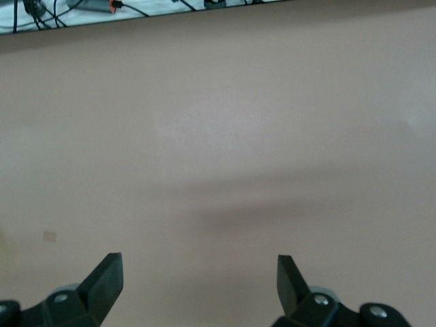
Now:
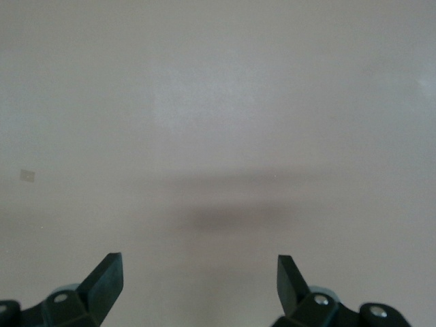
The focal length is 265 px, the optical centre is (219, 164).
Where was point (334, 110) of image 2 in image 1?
[330, 157]
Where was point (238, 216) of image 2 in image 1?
[246, 263]
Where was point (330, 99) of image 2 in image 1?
[325, 147]
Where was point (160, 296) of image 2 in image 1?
out of view
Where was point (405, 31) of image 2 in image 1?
[390, 79]
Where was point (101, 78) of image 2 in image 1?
[111, 144]
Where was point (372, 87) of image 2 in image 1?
[364, 132]
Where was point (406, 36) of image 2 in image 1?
[391, 83]
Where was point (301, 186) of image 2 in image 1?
[305, 230]
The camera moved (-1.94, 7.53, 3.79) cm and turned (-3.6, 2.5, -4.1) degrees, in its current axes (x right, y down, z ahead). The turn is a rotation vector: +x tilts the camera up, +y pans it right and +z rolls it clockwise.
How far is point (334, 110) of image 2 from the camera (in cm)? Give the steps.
Match in image 1: (330, 157)
Lens distortion: small
With the camera's turn undone = (330, 157) rotated by (3.6, -2.5, 4.1) degrees = (318, 148)
Disparity in y = 148 - 110 = 38 px
Pixels from centre = 148 - 164 = -16 px
Depth = (focal length · move down - pixels from centre · move ahead) / disparity = (265 · 7.53 - (-16) · 3.79) / 38 = (1995.45 - (-60.64)) / 38 = 2056.09 / 38 = 54.1 cm
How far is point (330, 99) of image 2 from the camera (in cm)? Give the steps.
Match in image 1: (325, 147)
Lens distortion: small
With the camera's turn undone = (325, 147) rotated by (3.6, -2.5, 4.1) degrees = (314, 138)
Disparity in y = 138 - 99 = 39 px
Pixels from centre = 138 - 164 = -26 px
Depth = (focal length · move down - pixels from centre · move ahead) / disparity = (265 · 7.53 - (-26) · 3.79) / 39 = (1995.45 - (-98.54)) / 39 = 2093.99 / 39 = 53.7 cm
